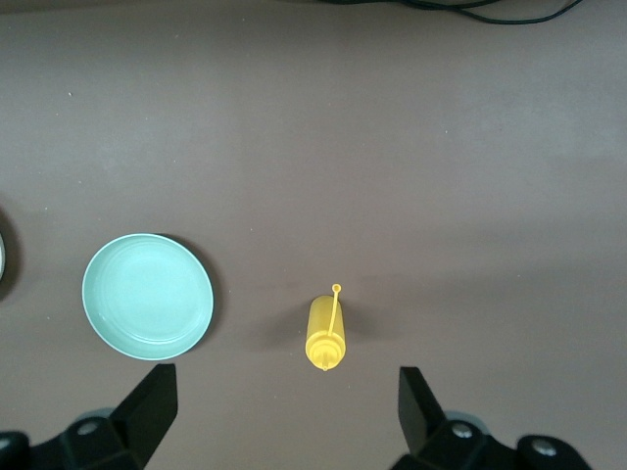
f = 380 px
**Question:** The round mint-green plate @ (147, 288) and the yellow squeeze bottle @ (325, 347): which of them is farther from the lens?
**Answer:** The round mint-green plate is farther.

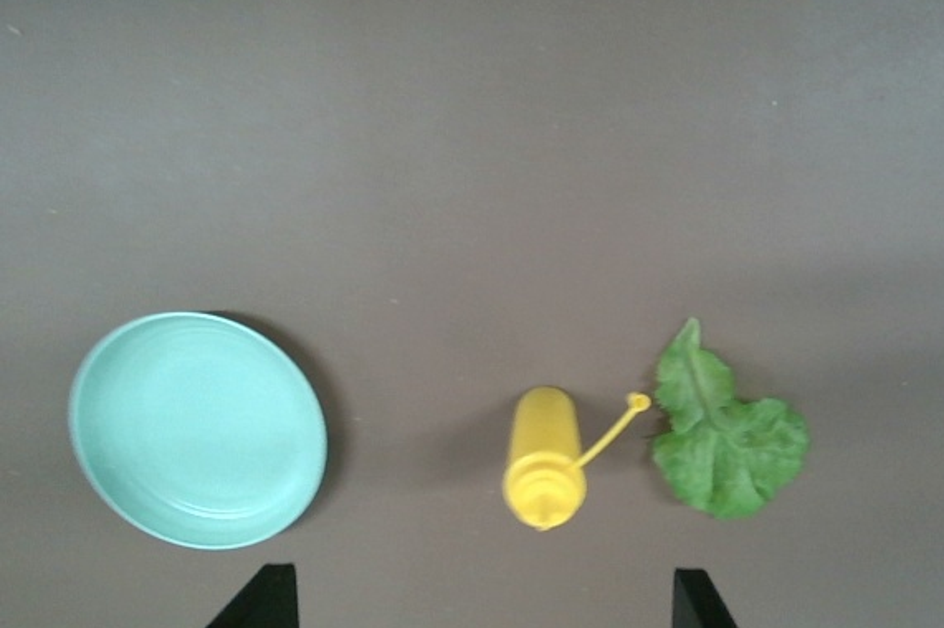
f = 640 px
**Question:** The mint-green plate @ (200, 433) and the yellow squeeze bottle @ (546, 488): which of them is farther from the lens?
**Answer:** The mint-green plate is farther.

